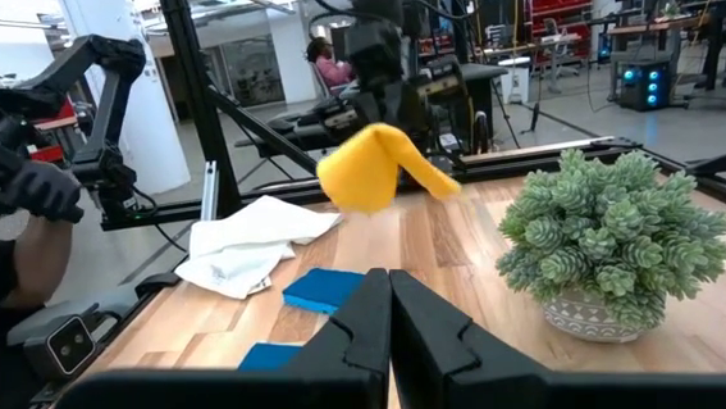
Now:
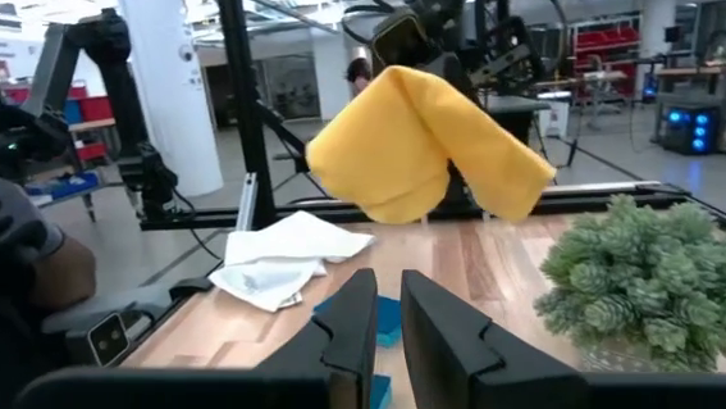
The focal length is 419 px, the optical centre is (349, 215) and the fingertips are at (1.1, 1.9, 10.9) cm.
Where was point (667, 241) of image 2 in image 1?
[613, 190]
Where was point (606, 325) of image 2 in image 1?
[561, 276]
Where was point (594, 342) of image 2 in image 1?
[553, 295]
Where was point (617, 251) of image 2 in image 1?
[568, 205]
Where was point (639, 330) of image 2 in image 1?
[592, 278]
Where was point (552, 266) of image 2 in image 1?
[509, 225]
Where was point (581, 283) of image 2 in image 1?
[536, 239]
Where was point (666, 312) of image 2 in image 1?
[615, 258]
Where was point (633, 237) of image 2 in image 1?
[582, 190]
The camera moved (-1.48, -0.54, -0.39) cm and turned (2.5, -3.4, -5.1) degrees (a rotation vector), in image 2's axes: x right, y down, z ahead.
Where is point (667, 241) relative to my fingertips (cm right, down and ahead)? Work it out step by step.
In image 1: (613, 190)
Lens distortion: small
Corrected for the turn = (613, 190) rotated by (-2.5, 3.4, 5.1) degrees = (649, 233)
Parallax in x = 649 - 667 = -18 px
Pixels from centre = 649 - 349 = 300 px
Depth = (focal length · move right - pixels from centre · move ahead) / parallax = (419 · (-1.48) - 300 · (-0.39)) / (-18) = (-620.12 - (-117)) / (-18) = -503.12 / (-18) = 28.0 cm
Right of the camera ≈ 21.5 cm
Down from the camera ≈ 1.8 cm
From the fingertips = (right, down, depth) - fingertips = (21.5, 1.8, 28.0) - (1.1, 1.9, 10.9) = (20.4, -0.1, 17.1) cm
Between the fingers? no
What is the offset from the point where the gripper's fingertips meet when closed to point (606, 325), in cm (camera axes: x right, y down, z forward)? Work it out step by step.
In image 1: (561, 276)
Lens distortion: small, but the parallax is too slight for a reliable depth
Depth ≈ 26.8 cm
Right of the camera ≈ 16.6 cm
Down from the camera ≈ 7.1 cm
From the fingertips = (right, down, depth) - fingertips = (16.6, 7.1, 26.8) - (1.1, 1.9, 10.9) = (15.5, 5.2, 15.9) cm
Between the fingers? no
